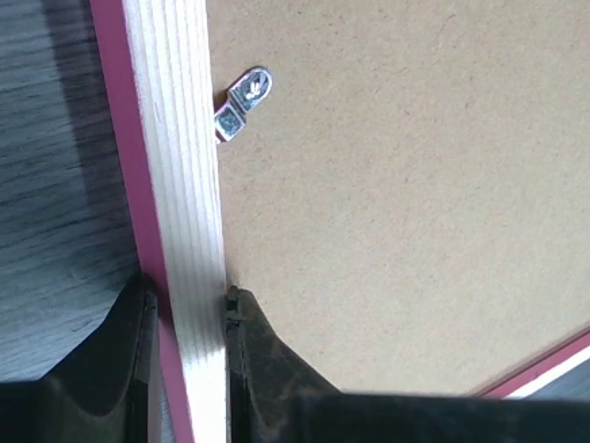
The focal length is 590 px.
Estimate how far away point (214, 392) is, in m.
0.174
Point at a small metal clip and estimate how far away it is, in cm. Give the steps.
Pixel: (248, 90)
Edges: (218, 133), (265, 68)
Apparent span = √((265 − 218)² + (133 − 68)²) = 80 px
Actual span ≈ 1.7 cm
Distance = focal length × actual span / apparent span = 590 × 1.7 / 80 = 12.5 cm
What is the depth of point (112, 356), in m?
0.094
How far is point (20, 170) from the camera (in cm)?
11.8
